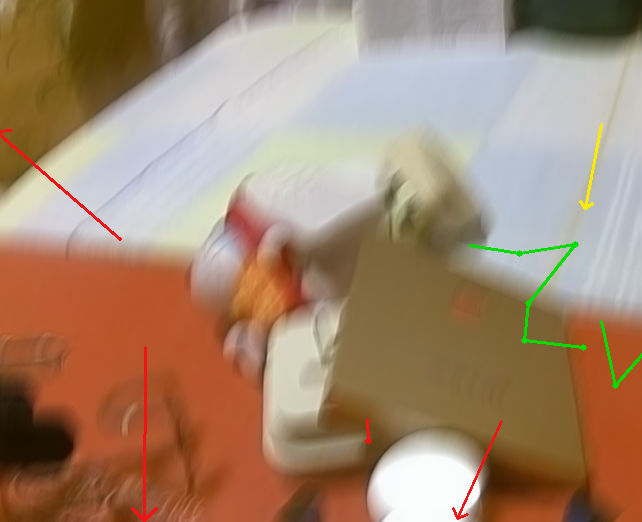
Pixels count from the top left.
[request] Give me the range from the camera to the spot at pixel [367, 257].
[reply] about 23.4cm
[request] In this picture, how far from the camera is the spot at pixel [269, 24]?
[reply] about 70.8cm
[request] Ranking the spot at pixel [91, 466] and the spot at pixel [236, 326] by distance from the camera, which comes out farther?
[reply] the spot at pixel [236, 326]
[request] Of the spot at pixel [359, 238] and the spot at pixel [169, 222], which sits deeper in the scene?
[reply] the spot at pixel [169, 222]
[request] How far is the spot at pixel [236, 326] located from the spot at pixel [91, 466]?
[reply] about 8.9cm
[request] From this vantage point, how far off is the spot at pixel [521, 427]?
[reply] about 19.0cm
